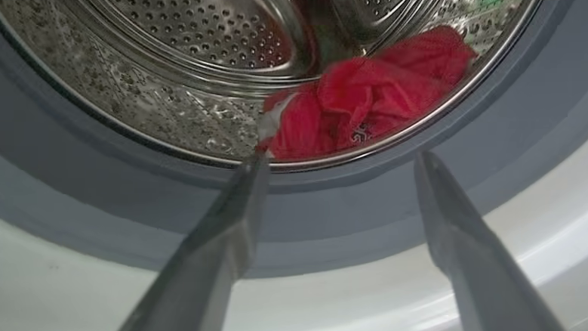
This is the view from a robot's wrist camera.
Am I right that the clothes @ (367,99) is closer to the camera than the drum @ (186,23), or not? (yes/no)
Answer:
yes
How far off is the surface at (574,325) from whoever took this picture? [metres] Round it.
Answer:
approx. 0.32 m
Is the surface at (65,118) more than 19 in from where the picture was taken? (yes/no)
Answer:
no
